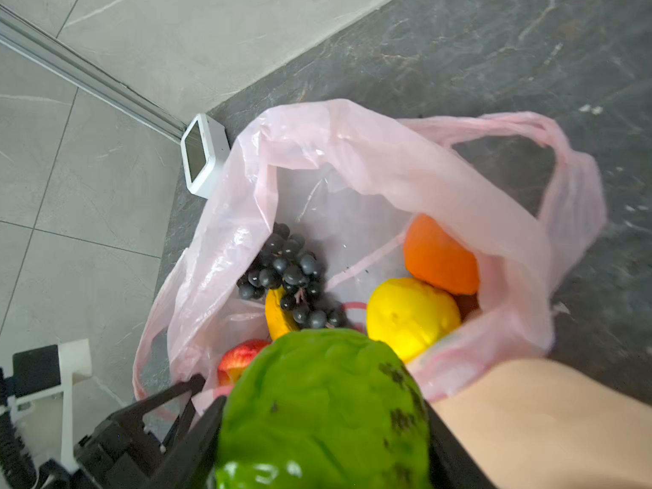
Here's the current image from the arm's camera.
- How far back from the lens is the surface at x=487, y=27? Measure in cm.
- Depth: 28.0 centimeters.
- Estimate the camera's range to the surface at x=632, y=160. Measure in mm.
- Its depth is about 198 millimeters.
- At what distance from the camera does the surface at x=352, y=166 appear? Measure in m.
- It's about 0.202 meters away.
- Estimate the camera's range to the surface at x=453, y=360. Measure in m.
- 0.179 meters, roughly.
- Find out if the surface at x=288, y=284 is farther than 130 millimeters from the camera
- yes
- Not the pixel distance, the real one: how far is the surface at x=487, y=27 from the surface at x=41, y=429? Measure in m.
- roughly 0.495 meters
